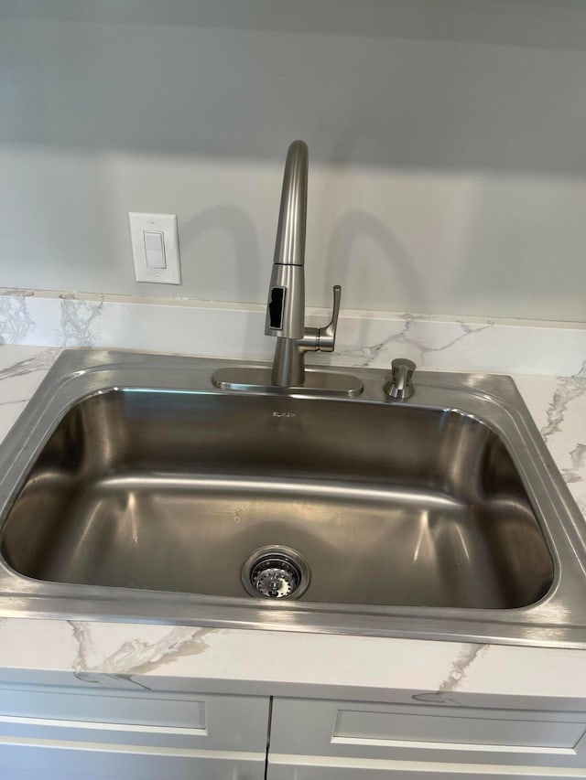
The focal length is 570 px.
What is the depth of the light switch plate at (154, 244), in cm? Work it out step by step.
Endpoints: (151, 213), (157, 283)
True size ≈ 11.5 cm
Apparent size = √((157 − 151)² + (283 − 213)²) = 70 px
Distance = focal length × true size ÷ apparent size = 570 × 11.5 ÷ 70 = 93.6 cm
